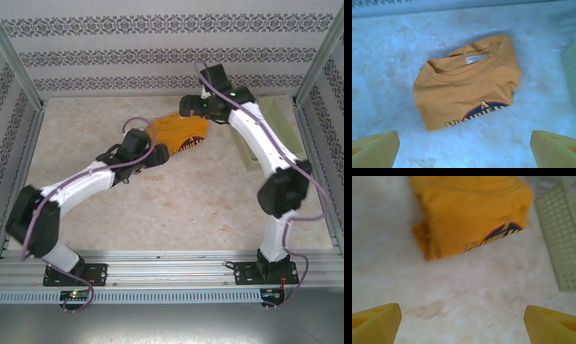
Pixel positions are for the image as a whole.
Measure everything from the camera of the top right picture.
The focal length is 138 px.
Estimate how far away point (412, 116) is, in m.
0.367
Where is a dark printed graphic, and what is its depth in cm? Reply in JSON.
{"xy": [486, 111], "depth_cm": 30.5}
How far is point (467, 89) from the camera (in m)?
0.285
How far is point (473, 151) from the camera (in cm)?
31.3
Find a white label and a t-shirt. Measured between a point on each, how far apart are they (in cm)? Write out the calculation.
White label: pixel (475, 58), depth ≈ 29.3 cm
T-shirt: pixel (464, 87), depth ≈ 28.5 cm
Difference across the image ≈ 6.5 cm
Depth difference = 29.3 - 28.5 = 0.8 cm
Straight-line distance = √(difference across the image² + depth difference²) = √(6.5² + 0.8²) = 6.5 cm
